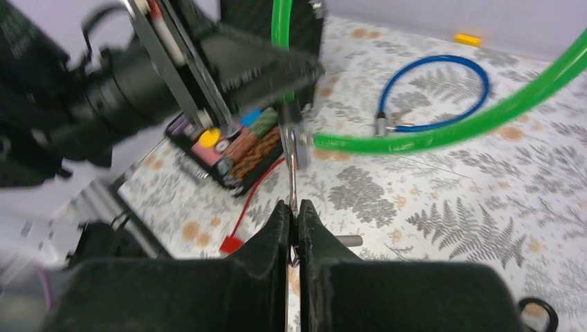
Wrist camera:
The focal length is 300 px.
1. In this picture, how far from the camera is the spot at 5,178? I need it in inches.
approx. 9 inches
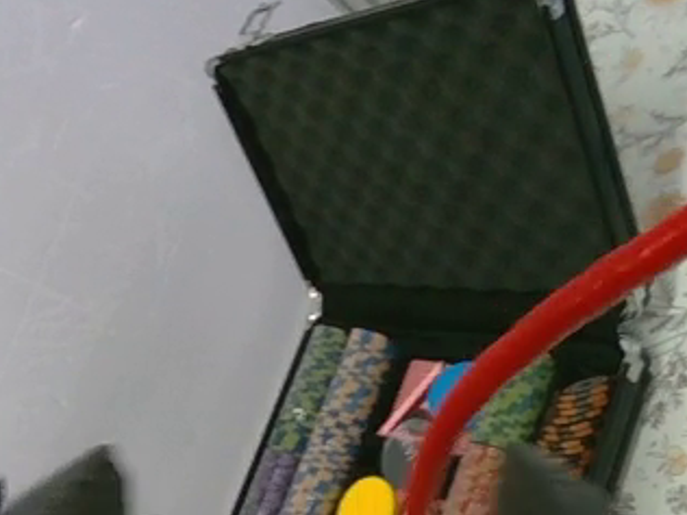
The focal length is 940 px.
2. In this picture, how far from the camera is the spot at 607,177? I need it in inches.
approx. 20 inches
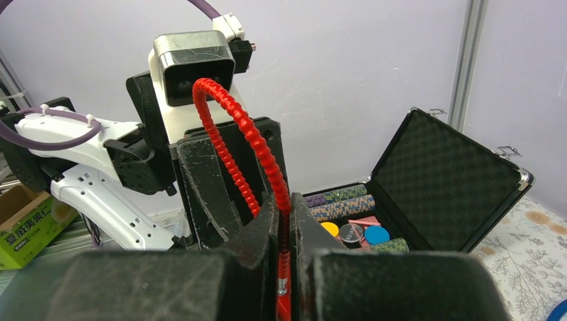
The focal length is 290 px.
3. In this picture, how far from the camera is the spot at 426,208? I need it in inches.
approx. 22 inches
